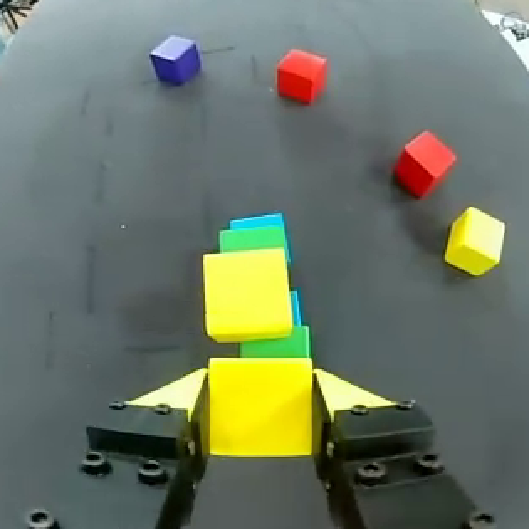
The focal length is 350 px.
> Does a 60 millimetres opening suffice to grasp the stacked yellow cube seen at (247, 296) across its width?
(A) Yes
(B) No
(A) Yes
